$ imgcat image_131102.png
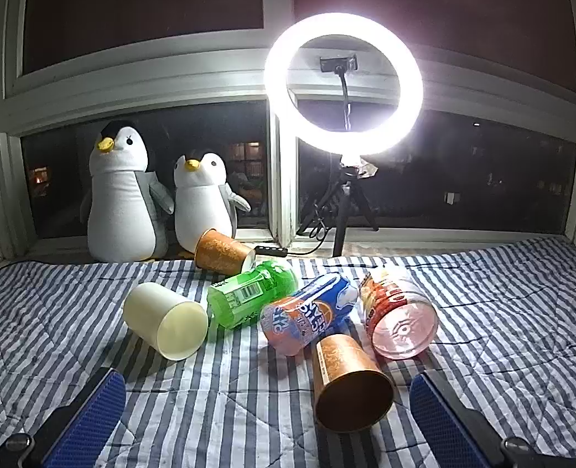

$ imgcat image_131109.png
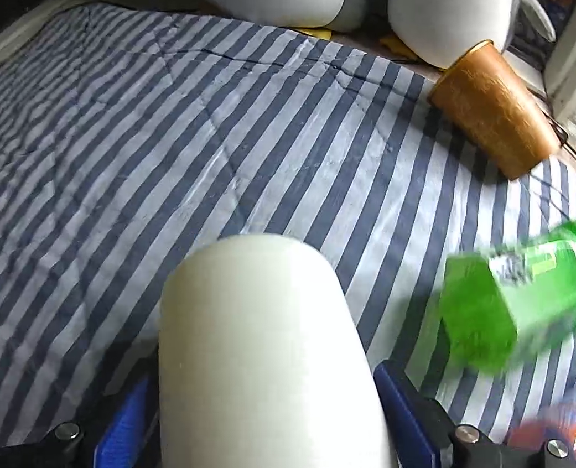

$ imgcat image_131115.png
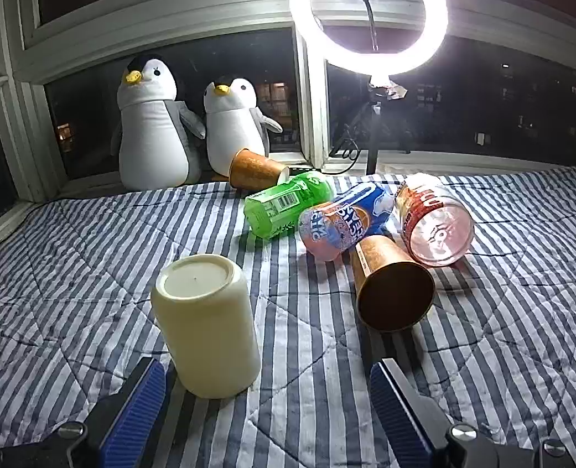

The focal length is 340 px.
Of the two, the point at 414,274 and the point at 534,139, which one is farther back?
The point at 534,139
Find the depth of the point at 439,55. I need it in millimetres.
About 650 millimeters
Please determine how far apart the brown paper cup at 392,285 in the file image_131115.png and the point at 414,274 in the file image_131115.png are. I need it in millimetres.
About 28 millimeters
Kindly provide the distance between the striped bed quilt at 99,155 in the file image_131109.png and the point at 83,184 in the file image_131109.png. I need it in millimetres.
About 26 millimeters
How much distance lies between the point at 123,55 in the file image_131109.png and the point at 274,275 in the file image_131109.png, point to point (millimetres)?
About 300 millimeters
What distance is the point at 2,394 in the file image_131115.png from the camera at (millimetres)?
About 232 millimeters
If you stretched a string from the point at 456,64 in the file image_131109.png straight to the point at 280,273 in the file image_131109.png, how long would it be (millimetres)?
About 187 millimeters
